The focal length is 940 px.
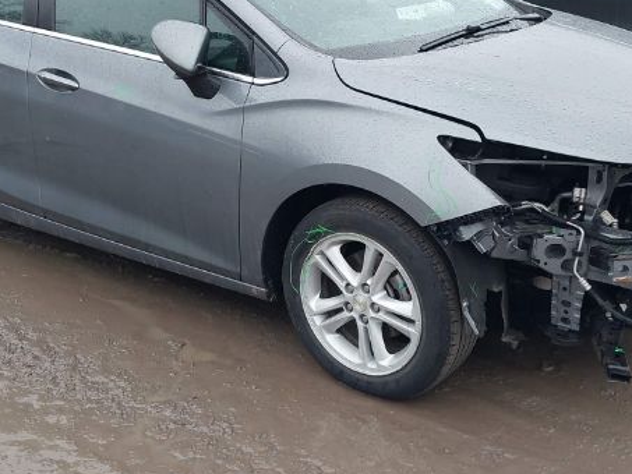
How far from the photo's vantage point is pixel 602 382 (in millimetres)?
3483

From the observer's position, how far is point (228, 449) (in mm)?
3153

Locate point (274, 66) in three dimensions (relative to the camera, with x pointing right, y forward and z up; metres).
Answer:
(-0.15, 3.37, 0.62)

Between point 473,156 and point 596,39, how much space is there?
1.19 m

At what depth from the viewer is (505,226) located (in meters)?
2.96

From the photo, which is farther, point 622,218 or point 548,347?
point 548,347

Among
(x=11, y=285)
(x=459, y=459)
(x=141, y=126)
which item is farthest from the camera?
(x=11, y=285)

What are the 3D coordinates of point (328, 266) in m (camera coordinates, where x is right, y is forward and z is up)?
(0.04, 3.34, -0.10)

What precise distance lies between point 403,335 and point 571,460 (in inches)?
26.9

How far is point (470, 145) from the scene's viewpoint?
3042 mm

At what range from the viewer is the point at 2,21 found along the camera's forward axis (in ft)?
13.8

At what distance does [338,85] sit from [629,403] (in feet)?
4.94

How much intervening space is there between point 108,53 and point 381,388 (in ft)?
5.69

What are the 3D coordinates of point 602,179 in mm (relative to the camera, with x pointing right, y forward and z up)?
(908, 2979, 185)

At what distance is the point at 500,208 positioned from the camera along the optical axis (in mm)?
2936

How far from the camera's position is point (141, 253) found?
3920 mm

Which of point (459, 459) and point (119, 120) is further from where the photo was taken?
point (119, 120)

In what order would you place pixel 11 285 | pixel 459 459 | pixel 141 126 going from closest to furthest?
pixel 459 459, pixel 141 126, pixel 11 285

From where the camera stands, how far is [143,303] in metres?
4.19

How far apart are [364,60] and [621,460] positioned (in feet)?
5.20

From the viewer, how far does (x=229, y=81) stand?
3.45 m

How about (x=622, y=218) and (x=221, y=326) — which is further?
(x=221, y=326)

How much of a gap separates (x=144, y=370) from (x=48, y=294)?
916 millimetres
